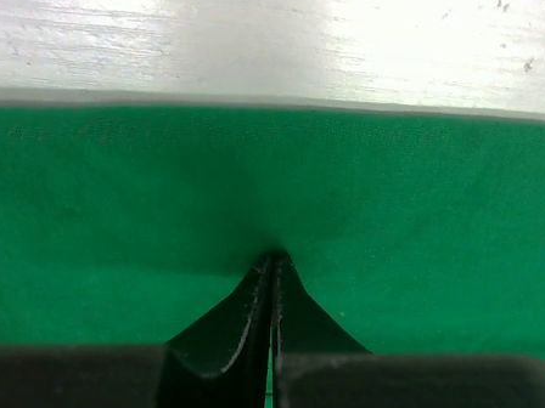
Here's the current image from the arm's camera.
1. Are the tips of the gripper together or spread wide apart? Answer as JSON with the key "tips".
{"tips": "together"}
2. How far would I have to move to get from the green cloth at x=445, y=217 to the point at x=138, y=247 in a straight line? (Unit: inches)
3.7 inches
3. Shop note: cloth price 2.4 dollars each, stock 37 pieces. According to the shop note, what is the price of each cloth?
Each cloth is priced at 2.4 dollars.
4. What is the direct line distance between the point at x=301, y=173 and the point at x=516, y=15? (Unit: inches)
2.5 inches
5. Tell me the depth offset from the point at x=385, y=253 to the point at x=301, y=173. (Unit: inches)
-0.8 inches
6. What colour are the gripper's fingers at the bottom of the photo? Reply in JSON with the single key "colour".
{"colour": "black"}
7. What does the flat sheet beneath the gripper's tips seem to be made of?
Fabric, like a cloth
